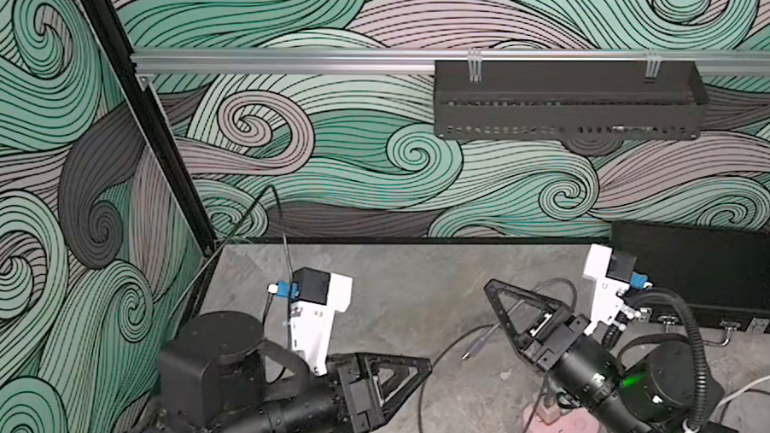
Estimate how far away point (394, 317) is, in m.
1.124
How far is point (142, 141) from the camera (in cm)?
105.2
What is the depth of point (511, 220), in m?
1.246
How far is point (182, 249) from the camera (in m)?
1.189
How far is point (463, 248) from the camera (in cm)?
122.5
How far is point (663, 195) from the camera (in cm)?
121.3
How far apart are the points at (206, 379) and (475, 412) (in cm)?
62.0
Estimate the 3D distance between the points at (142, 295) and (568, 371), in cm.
80.5
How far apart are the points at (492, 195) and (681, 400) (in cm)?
76.9
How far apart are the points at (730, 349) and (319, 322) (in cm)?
78.9
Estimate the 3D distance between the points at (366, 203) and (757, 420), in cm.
80.3
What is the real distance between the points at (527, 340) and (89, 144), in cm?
73.7
